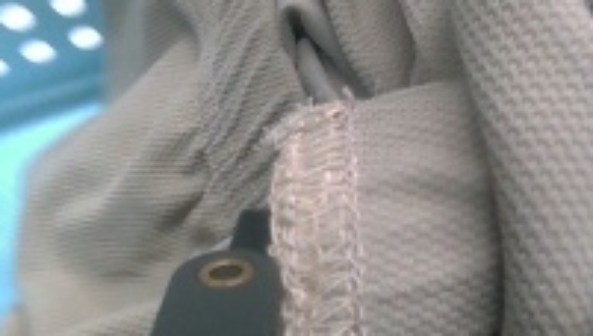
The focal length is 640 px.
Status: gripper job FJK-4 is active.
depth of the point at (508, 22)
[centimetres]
~7.7 cm

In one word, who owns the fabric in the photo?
Unknown

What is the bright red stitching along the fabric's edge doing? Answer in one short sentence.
The stitching is not bright red but pale, and it runs along the edge of the fabric.

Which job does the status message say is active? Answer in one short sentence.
The active job is FJK-4.

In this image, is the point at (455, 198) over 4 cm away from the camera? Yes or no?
yes

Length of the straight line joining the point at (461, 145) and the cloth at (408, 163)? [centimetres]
~0.8 cm

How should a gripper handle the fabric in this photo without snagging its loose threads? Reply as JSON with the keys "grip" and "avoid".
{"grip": "pinch a thick fold of the fabric gently", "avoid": "pulling on the loose threads along the stitched edge"}

